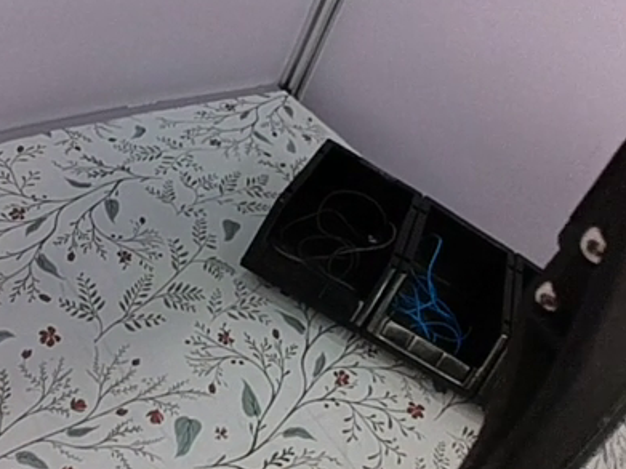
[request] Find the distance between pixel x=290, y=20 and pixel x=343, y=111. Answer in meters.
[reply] Approximately 0.160 m
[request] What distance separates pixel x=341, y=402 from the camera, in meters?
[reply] Approximately 0.442 m
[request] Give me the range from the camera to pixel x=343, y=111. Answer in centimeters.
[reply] Approximately 81.8 cm
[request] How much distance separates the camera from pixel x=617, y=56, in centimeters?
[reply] Approximately 54.8 cm
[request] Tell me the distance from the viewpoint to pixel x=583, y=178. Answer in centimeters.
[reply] Approximately 62.1 cm
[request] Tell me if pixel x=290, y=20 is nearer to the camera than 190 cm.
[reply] Yep
